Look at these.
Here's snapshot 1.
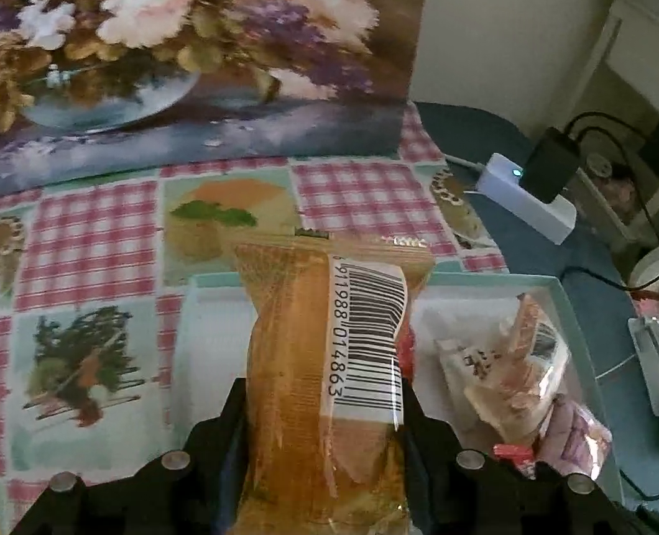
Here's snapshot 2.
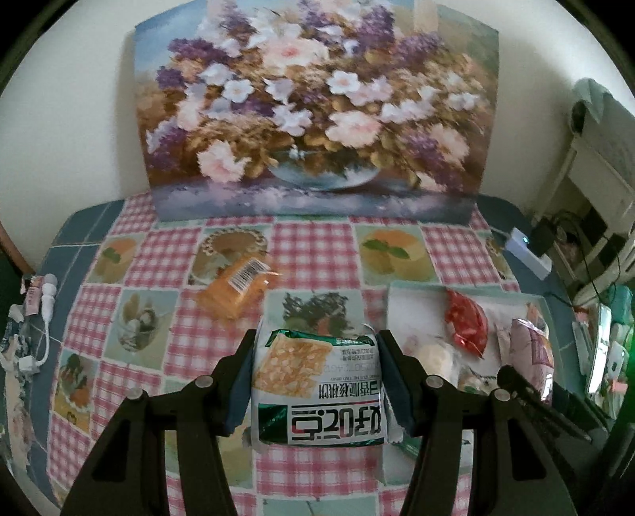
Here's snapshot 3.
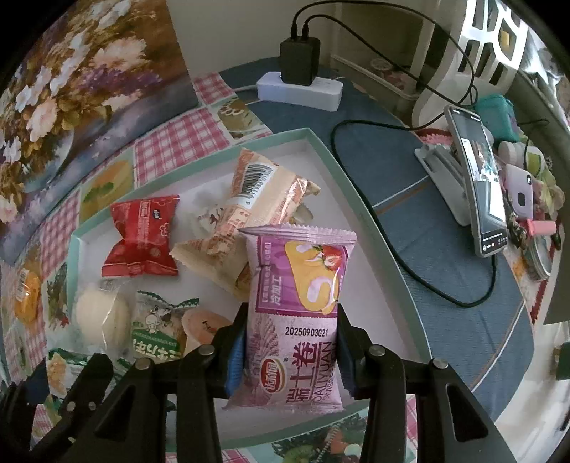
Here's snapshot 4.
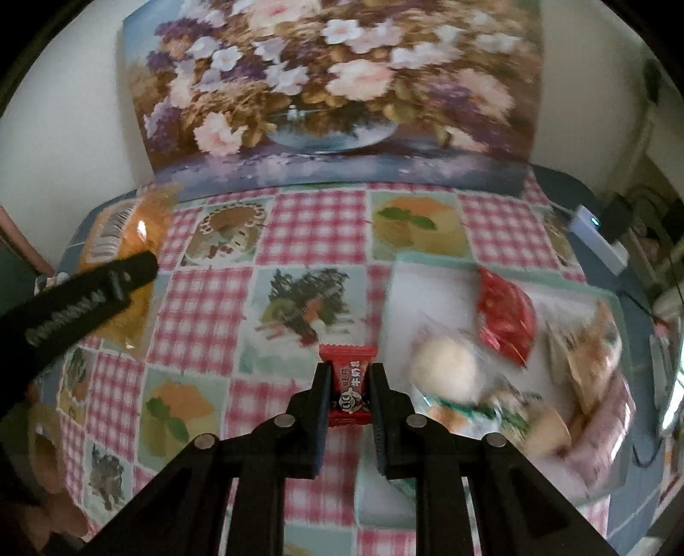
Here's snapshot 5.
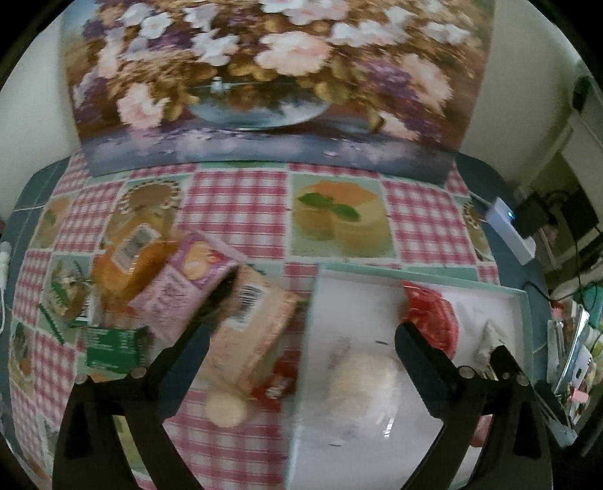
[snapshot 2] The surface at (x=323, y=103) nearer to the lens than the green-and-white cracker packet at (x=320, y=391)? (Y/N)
N

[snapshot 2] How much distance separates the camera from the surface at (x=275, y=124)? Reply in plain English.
The z-distance from the camera to the surface at (x=275, y=124) is 29.6 centimetres.

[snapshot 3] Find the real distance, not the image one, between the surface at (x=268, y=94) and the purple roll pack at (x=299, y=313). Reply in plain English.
Going straight from the surface at (x=268, y=94) to the purple roll pack at (x=299, y=313) covers 29.0 centimetres.

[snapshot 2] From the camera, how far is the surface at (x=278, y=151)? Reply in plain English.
The range from the camera to the surface at (x=278, y=151) is 32.2 centimetres.

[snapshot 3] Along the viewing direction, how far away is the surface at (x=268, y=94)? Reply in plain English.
In camera coordinates, the surface at (x=268, y=94) has a depth of 24.5 centimetres.

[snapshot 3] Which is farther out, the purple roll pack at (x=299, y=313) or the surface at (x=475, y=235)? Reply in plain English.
Between the purple roll pack at (x=299, y=313) and the surface at (x=475, y=235), the greater distance from the camera belongs to the surface at (x=475, y=235).

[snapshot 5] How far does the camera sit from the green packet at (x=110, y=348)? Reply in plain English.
The green packet at (x=110, y=348) has a depth from the camera of 14.5 centimetres.

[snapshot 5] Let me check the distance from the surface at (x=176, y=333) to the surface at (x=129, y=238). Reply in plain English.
The estimated distance from the surface at (x=129, y=238) to the surface at (x=176, y=333) is 9.7 centimetres.

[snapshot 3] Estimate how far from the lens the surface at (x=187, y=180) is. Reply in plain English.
The camera is separated from the surface at (x=187, y=180) by 19.0 centimetres.

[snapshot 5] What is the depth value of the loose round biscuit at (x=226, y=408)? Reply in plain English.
The distance between the lens and the loose round biscuit at (x=226, y=408) is 13.2 centimetres.

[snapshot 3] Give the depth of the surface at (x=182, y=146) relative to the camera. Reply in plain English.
The surface at (x=182, y=146) appears at a camera distance of 22.6 centimetres.

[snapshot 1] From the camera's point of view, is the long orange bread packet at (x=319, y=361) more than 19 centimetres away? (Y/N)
N

